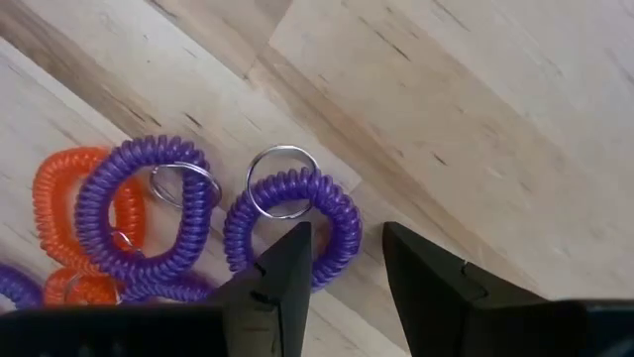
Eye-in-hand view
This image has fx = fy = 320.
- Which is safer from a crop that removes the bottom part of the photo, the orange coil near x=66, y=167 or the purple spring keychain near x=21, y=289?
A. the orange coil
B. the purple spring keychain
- A
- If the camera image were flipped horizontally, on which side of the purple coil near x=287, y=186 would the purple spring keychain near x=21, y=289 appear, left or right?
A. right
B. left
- A
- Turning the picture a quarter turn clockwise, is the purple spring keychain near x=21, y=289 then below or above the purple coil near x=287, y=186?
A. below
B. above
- B
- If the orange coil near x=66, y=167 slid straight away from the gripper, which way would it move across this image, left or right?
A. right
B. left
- B
